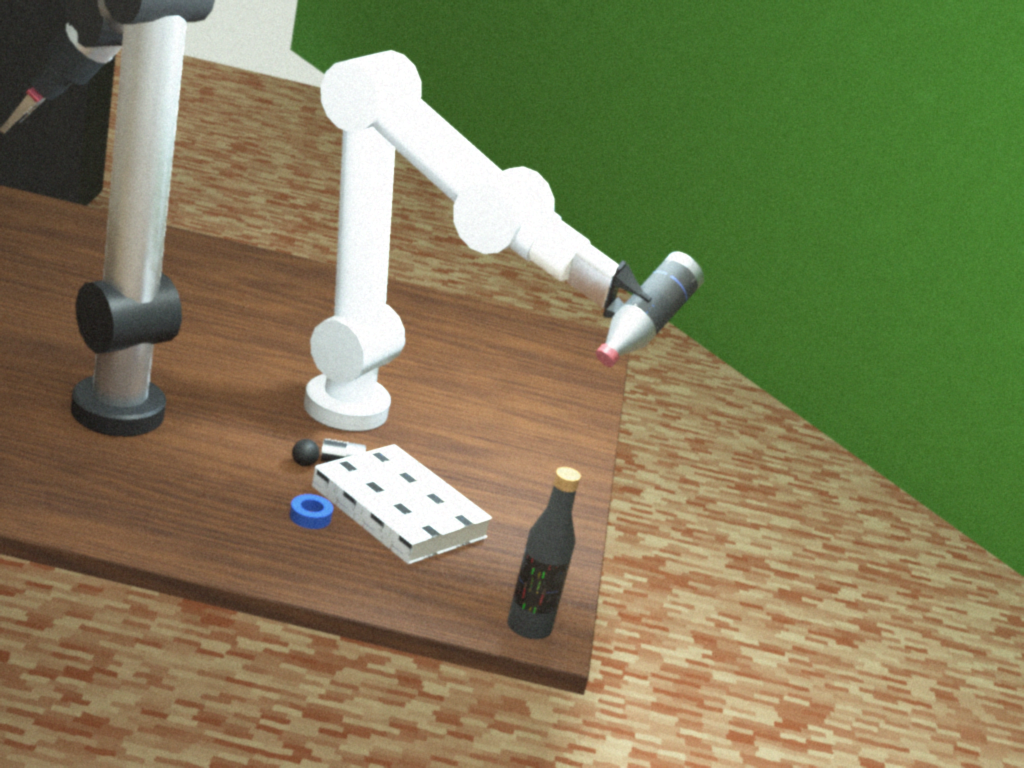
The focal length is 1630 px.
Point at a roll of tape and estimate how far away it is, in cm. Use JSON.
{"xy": [313, 517], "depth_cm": 219.8}
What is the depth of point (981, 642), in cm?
391.8
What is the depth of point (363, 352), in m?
2.394
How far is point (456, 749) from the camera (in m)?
3.175
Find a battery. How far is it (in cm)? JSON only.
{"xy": [339, 450], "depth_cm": 235.2}
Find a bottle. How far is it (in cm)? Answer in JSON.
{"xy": [545, 562], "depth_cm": 203.2}
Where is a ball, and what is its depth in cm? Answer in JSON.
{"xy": [305, 452], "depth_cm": 232.2}
